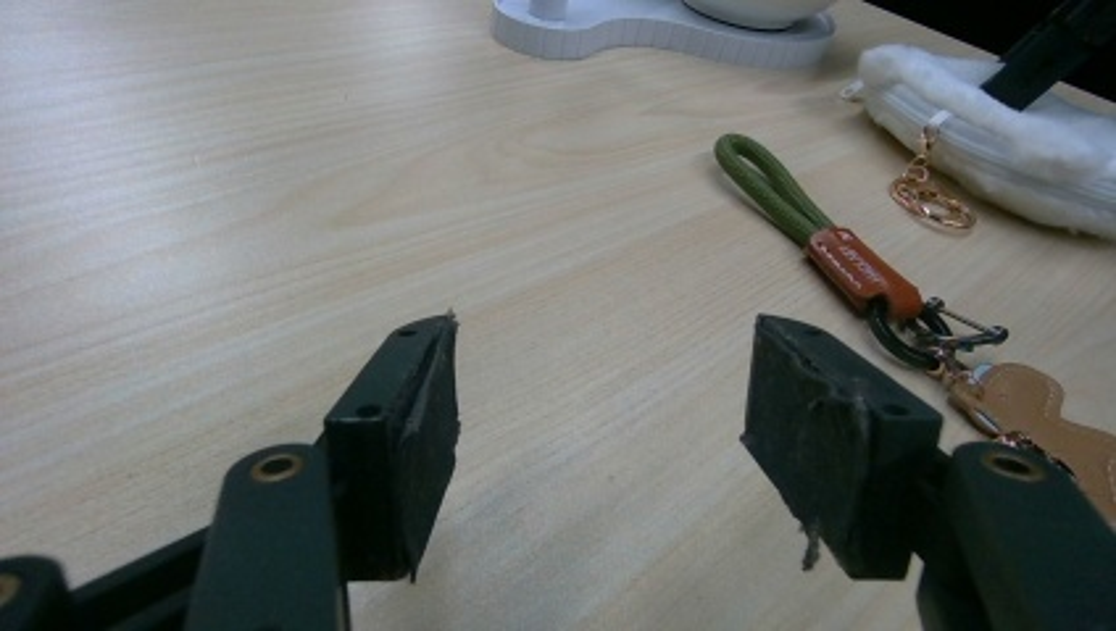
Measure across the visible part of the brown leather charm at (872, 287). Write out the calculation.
True size ≈ 4.2 cm
Endpoints: (813, 235), (910, 320)
Apparent size = √((910 − 813)² + (320 − 235)²) = 129 px
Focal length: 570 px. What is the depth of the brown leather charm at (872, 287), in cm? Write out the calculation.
Distance from the camera = focal length × true size ÷ apparent size = 570 × 4.2 ÷ 129 = 18.6 cm
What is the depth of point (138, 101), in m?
0.207
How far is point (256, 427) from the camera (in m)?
0.126
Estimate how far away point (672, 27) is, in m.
0.324
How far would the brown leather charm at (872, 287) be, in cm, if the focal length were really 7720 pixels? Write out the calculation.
Distance from the camera = focal length × true size ÷ apparent size = 7720 × 4.2 ÷ 129 = 251.3 cm
